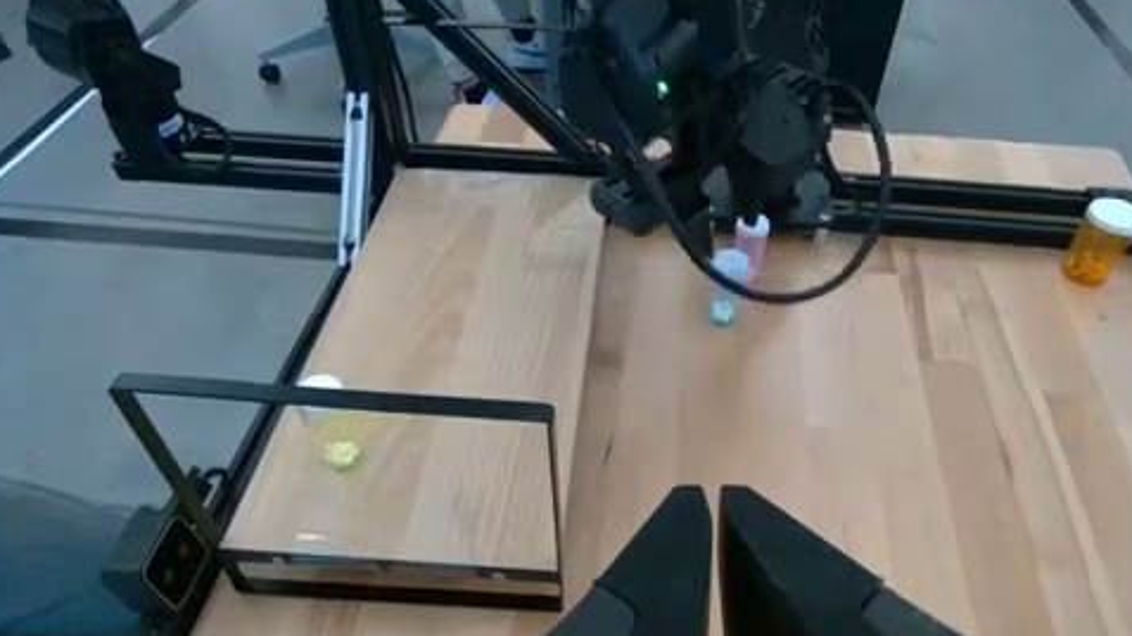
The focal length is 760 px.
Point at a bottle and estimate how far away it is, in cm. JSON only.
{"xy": [1111, 229], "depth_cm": 65.3}
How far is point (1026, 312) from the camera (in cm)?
67.0
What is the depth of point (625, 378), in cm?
60.5
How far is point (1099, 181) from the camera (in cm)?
80.9
